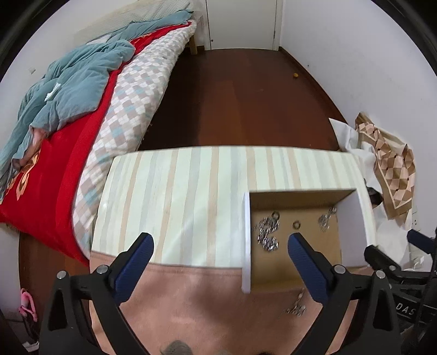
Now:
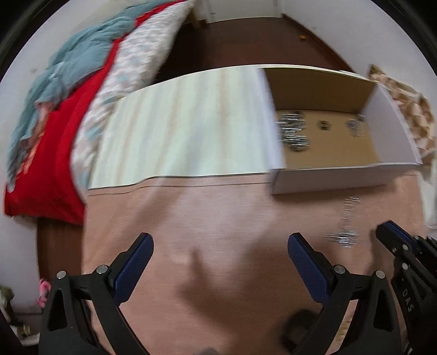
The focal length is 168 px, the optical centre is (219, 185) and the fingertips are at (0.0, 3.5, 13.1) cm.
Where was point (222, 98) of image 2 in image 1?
[211, 193]
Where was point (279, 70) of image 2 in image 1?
[261, 193]
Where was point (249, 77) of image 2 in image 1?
[236, 169]
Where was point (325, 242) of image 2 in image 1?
[283, 315]
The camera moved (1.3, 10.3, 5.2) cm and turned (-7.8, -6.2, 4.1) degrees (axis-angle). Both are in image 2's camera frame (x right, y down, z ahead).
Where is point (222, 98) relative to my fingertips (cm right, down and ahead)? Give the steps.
Same point in image 1: (211, 193)
Lens distortion: too large to triangulate
Depth by eye ≈ 22.6 cm
Right of the camera ≈ 0.5 cm
Down from the camera ≈ -12.9 cm
From the fingertips = (right, down, depth) - fingertips = (0.5, -12.9, 22.6) - (0.0, 3.5, 13.1) = (0.5, -16.4, 9.5) cm
Between the fingers? no
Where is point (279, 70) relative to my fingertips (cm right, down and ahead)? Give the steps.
Same point in image 1: (261, 193)
Lens distortion: too large to triangulate
Depth by eye ≈ 14.2 cm
Right of the camera ≈ 6.5 cm
Down from the camera ≈ -12.5 cm
From the fingertips = (right, down, depth) - fingertips = (6.5, -12.5, 14.2) - (0.0, 3.5, 13.1) = (6.5, -16.0, 1.1) cm
Between the fingers? no
